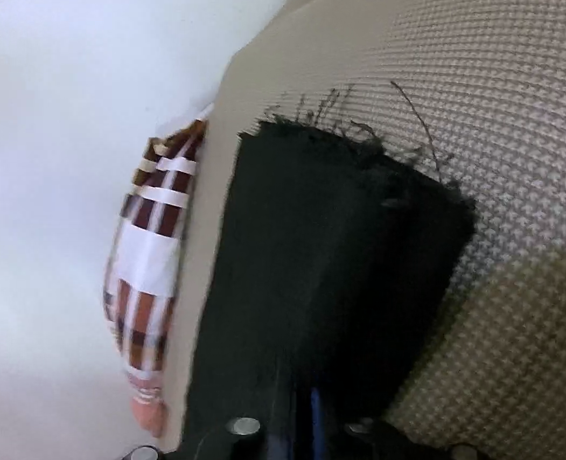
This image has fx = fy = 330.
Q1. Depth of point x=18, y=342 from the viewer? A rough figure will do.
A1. 26 inches.

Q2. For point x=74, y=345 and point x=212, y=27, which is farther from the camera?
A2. Point x=74, y=345.

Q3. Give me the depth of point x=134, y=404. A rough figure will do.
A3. 24 inches.

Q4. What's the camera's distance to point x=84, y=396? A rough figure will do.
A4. 31 inches.

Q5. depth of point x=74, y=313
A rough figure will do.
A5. 28 inches.

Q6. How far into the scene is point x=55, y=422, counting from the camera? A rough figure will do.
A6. 31 inches.

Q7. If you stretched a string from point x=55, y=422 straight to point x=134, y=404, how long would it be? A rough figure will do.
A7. 21 inches.

